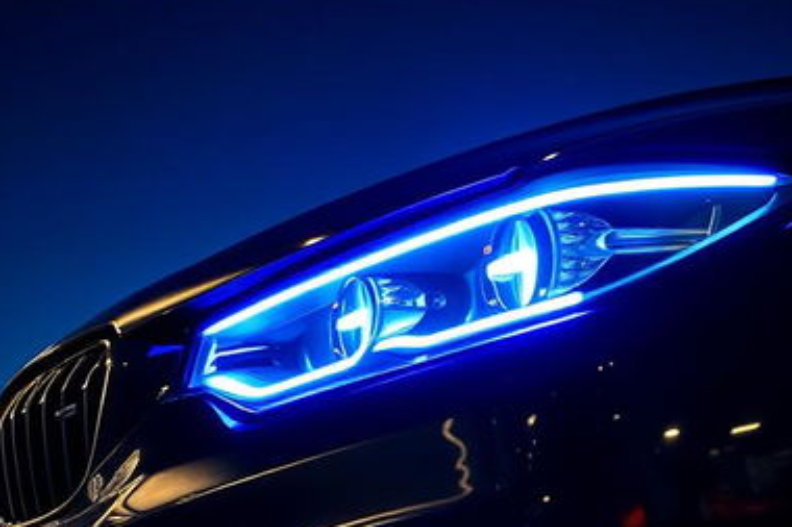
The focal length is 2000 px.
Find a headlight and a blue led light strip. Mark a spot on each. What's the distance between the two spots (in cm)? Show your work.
Headlight: pixel (469, 280), depth ≈ 205.8 cm
Blue led light strip: pixel (469, 223), depth ≈ 208.0 cm
Difference across the image ≈ 6.1 cm
Depth difference = 208.0 - 205.8 = 2.2 cm
Straight-line distance = √(difference across the image² + depth difference²) = √(6.1² + 2.2²) = 6.5 cm
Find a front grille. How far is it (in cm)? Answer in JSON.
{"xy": [42, 440], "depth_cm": 236.4}
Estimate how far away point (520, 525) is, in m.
1.813
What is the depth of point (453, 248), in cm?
208.7
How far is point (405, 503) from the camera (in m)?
1.859
